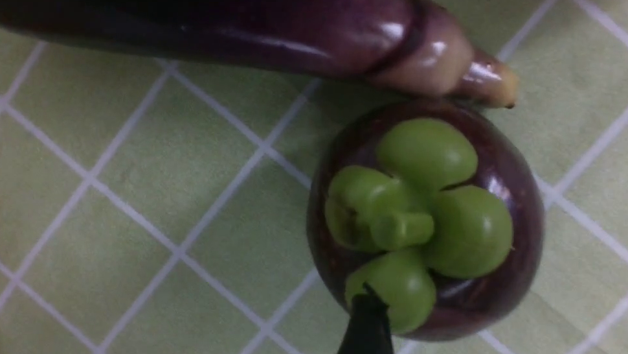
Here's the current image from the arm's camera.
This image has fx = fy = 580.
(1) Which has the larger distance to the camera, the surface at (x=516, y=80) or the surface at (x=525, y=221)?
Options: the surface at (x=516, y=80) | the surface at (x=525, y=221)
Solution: the surface at (x=516, y=80)
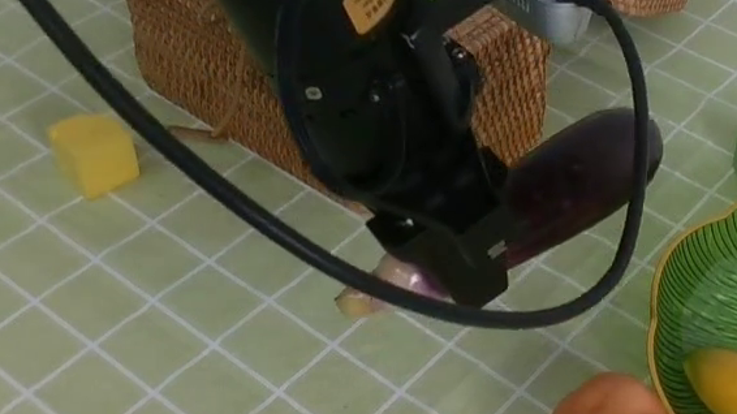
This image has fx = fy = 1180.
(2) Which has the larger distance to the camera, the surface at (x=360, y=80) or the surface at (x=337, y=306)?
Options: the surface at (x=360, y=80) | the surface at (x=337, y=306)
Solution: the surface at (x=337, y=306)
